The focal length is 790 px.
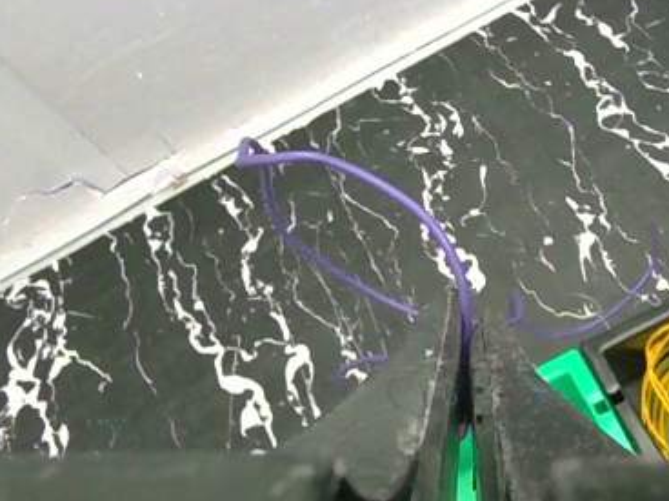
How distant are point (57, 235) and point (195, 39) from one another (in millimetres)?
200

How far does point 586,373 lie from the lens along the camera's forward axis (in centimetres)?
40.2

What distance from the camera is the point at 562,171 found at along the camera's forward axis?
542mm

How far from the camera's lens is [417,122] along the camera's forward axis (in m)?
0.602

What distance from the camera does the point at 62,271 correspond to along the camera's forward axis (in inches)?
25.80

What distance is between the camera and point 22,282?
2.179 ft

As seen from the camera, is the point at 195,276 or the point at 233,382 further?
the point at 195,276

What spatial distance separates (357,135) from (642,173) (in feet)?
0.723

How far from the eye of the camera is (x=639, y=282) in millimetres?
490

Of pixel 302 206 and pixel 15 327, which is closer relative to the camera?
pixel 302 206

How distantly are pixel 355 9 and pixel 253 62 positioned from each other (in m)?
0.087

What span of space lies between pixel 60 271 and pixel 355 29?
0.296m

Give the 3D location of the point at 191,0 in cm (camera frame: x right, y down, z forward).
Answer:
(-9.4, -17.1, 55.5)

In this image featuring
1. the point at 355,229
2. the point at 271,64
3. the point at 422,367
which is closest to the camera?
the point at 422,367

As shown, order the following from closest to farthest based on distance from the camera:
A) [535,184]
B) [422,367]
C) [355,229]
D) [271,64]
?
1. [422,367]
2. [535,184]
3. [355,229]
4. [271,64]

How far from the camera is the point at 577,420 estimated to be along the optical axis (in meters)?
0.086

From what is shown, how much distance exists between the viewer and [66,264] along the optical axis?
65.7 cm

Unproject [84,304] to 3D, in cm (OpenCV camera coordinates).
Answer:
(-18.3, 3.9, 63.4)

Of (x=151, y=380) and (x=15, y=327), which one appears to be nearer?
(x=151, y=380)

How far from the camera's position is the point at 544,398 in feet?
0.308

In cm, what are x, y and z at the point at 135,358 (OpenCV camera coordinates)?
(-13.8, 7.7, 59.8)

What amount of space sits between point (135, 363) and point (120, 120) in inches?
7.05

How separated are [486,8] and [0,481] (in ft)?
2.091
